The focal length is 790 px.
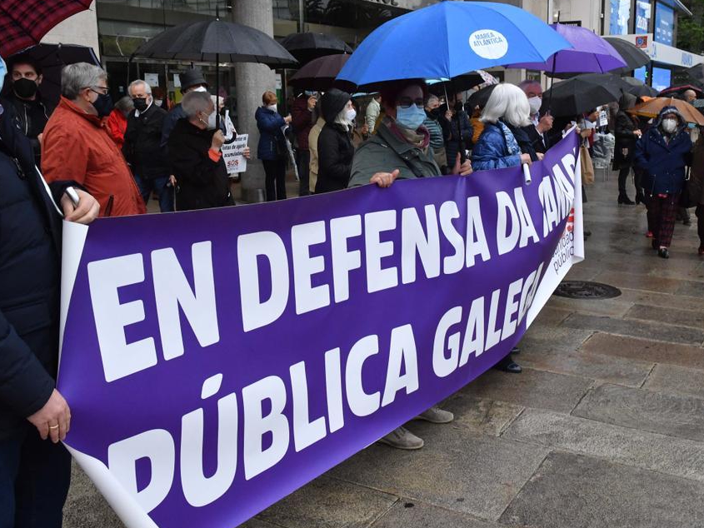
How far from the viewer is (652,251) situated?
8941 mm

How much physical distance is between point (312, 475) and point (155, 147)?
6.73 metres

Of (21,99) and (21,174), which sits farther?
(21,99)

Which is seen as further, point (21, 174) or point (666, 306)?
point (666, 306)

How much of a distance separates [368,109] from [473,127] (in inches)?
73.8

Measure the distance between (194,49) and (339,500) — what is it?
4882 mm

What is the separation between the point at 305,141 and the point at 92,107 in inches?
301

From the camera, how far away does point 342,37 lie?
18421 mm

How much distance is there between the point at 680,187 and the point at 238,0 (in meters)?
7.70

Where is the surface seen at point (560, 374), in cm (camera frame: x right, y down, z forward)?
(132, 70, 493)

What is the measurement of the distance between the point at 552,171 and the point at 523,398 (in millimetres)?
1620

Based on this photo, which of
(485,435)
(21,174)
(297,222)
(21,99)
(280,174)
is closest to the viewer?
(21,174)

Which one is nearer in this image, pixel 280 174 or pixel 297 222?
pixel 297 222

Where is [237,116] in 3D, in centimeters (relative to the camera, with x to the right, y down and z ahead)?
(-223, -287, 1544)

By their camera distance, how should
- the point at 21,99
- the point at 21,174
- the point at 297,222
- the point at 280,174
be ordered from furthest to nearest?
the point at 280,174, the point at 21,99, the point at 297,222, the point at 21,174

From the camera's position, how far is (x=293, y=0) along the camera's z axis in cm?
1626

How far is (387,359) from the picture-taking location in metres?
3.53

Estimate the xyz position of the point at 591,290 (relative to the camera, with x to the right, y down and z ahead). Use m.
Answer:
(2.21, 0.24, 7.19)

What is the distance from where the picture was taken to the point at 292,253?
296 cm

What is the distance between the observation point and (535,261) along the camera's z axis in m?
4.85

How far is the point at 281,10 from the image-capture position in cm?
1597

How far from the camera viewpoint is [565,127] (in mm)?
9391

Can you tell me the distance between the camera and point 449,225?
3.93 m
